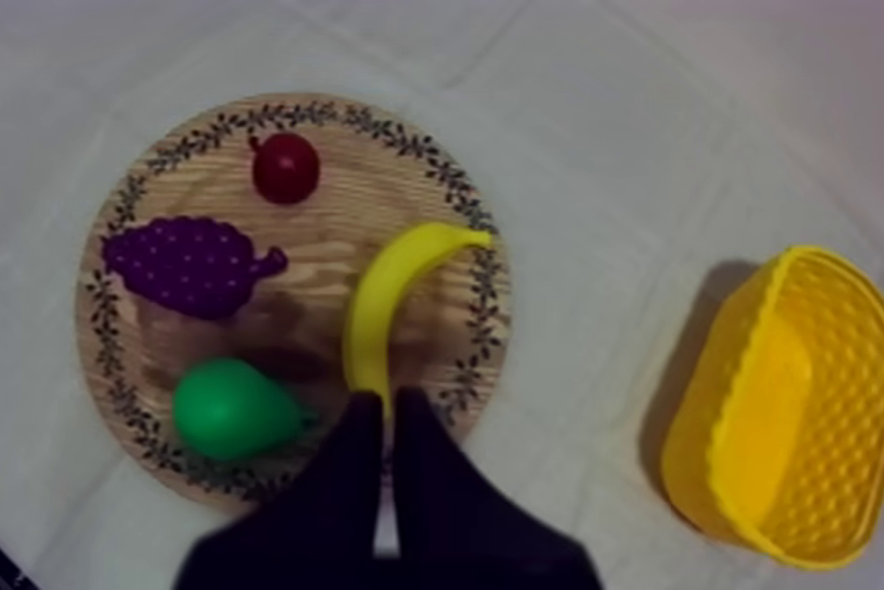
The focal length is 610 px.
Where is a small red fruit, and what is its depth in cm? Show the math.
Position in the image: (287, 165)
Opposite edges: (285, 134), (285, 203)
Apparent size = 203 − 134 = 69 px
Real size ≈ 4.7 cm
Depth = focal length × real size ÷ apparent size = 610 × 4.7 ÷ 69 = 41.6 cm
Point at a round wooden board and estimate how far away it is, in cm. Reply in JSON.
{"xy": [397, 185], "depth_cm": 43.2}
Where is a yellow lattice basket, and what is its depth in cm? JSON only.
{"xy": [787, 422], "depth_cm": 44.0}
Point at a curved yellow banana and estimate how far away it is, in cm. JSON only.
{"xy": [425, 245], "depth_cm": 39.3}
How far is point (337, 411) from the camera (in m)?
0.394
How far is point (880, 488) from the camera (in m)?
0.340
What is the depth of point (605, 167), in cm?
46.9
